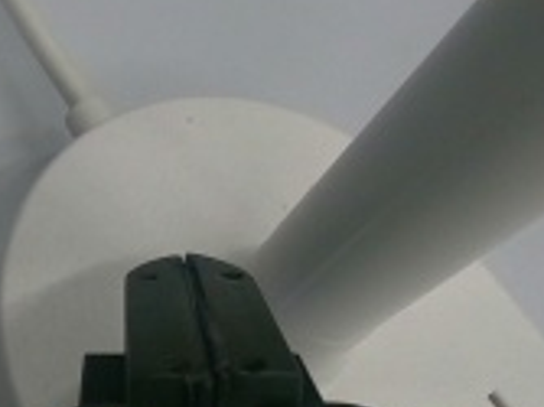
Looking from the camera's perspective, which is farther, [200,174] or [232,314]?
[200,174]

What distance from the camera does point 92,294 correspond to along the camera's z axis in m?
0.115

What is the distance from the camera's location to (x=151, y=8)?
201 mm

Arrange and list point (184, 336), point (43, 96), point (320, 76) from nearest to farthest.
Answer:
point (184, 336) < point (43, 96) < point (320, 76)

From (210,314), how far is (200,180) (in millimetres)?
55

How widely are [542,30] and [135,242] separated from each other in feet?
0.247

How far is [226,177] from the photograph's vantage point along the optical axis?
0.141 meters

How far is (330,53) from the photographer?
221mm

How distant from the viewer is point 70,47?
0.597 feet

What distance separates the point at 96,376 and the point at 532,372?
0.314ft

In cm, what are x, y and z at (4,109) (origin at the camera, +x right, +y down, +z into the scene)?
(-6.4, -2.3, 16.3)

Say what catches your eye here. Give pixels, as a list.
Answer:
- white cord (14, 11)

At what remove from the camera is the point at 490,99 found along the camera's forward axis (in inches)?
2.95

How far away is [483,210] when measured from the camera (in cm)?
8.4

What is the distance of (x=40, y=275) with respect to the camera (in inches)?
4.47

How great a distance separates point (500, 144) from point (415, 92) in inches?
0.44

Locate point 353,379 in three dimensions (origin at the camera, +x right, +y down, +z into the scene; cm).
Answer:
(1.4, 3.1, 12.8)

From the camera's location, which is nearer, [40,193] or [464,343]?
[40,193]
